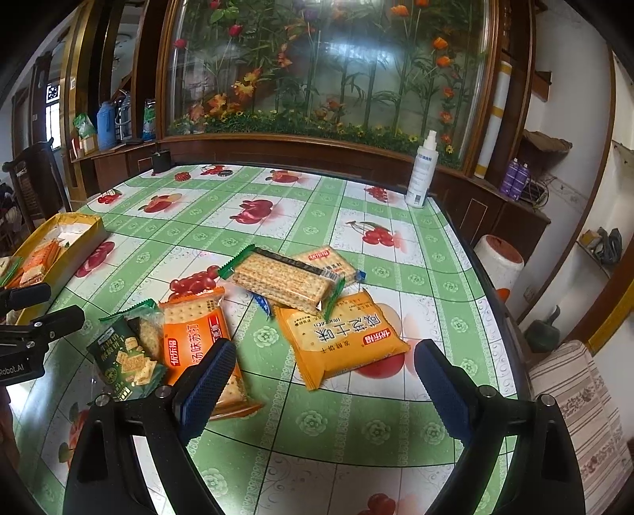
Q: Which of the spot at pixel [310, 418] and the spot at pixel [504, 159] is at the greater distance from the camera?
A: The spot at pixel [504, 159]
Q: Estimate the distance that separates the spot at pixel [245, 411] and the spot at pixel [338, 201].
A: 15.3 inches
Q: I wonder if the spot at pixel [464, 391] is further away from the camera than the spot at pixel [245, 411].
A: No
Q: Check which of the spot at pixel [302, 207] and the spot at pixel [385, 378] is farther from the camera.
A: The spot at pixel [302, 207]
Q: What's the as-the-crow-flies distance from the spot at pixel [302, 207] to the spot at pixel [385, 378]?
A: 12.2 inches
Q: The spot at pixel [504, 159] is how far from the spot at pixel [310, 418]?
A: 59.5 inches
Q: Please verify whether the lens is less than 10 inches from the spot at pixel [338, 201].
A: No
